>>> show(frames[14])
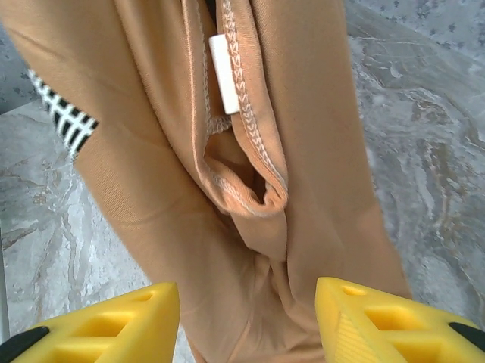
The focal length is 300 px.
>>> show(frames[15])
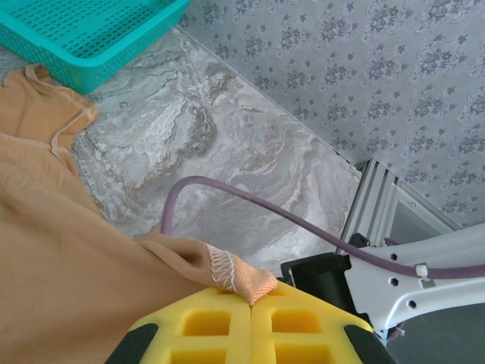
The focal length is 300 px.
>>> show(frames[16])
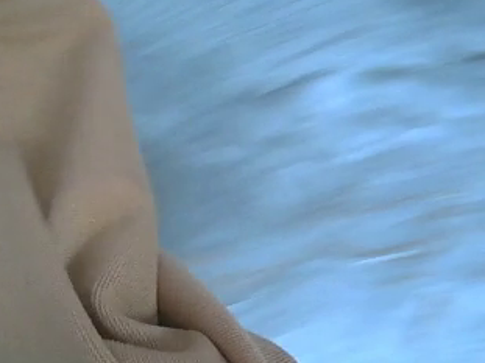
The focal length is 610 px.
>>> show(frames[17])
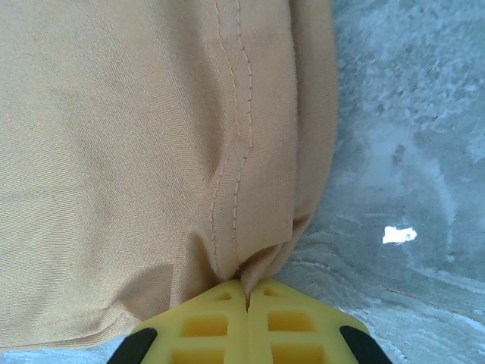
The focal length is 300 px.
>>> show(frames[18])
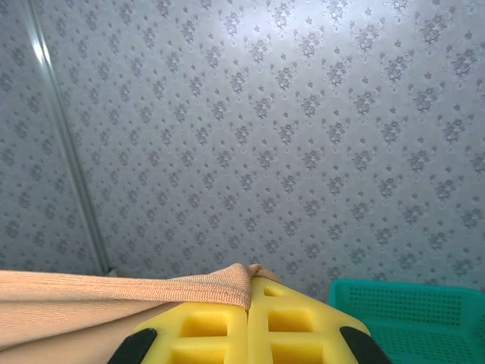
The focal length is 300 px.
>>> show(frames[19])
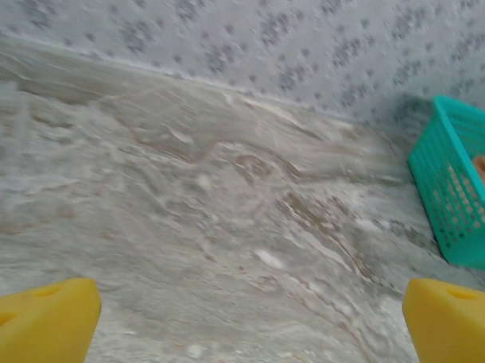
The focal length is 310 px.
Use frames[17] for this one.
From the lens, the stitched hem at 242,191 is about 80 millimeters away.
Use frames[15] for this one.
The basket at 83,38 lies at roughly 502 millimeters from the camera.
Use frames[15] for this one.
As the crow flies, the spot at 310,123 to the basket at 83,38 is 488 millimeters.
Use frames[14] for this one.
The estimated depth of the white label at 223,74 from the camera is 101 millimeters.
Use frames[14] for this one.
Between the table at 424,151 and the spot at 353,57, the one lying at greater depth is the spot at 353,57.
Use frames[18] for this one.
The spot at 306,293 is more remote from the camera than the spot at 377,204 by 158 millimeters.
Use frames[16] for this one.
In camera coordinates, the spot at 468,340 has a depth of 222 millimeters.
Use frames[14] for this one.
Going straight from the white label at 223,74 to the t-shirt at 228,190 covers 42 millimeters.
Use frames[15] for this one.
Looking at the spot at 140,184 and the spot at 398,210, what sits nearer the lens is the spot at 140,184.
